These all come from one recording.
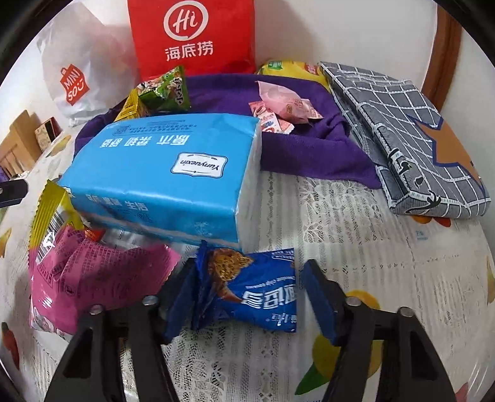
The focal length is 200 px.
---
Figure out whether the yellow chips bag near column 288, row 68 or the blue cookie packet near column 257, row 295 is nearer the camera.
The blue cookie packet

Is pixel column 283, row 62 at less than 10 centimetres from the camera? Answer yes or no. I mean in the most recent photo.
No

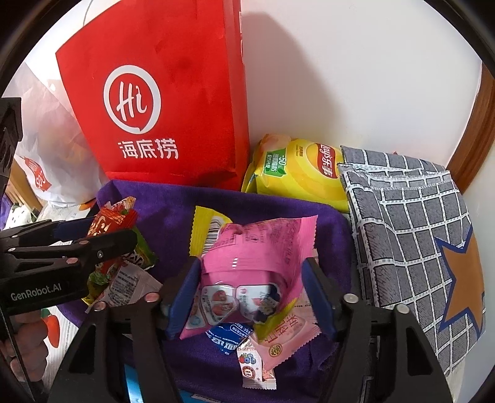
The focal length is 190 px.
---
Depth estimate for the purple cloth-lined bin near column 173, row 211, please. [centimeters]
~23.7 centimetres

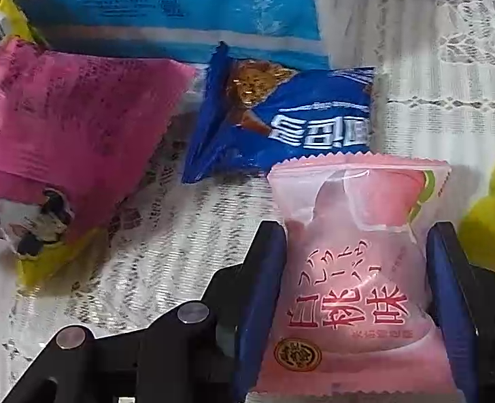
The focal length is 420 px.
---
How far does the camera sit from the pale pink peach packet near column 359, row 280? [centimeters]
~9.6 centimetres

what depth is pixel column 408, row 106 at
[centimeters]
~14.0 centimetres

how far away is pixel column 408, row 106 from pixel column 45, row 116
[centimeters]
~12.1 centimetres

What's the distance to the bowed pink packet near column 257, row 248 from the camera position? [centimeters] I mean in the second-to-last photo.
~10.8 centimetres

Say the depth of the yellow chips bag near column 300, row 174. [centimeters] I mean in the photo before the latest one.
~22.8 centimetres

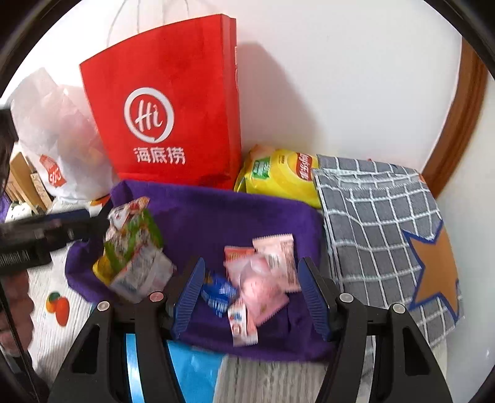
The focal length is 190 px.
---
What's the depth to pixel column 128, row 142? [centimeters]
~23.7 centimetres

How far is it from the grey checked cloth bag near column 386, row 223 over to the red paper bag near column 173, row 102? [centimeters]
~34.6 centimetres

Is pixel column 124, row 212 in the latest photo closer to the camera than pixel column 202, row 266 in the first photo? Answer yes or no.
No

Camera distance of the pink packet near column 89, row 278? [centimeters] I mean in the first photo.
~6.4 centimetres

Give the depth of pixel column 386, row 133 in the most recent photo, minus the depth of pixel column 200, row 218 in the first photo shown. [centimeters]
20.0 centimetres

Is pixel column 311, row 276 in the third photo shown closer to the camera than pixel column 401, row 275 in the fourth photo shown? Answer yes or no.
Yes

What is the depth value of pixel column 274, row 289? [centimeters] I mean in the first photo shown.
~9.9 centimetres

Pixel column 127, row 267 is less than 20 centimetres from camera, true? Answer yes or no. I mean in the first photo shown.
Yes

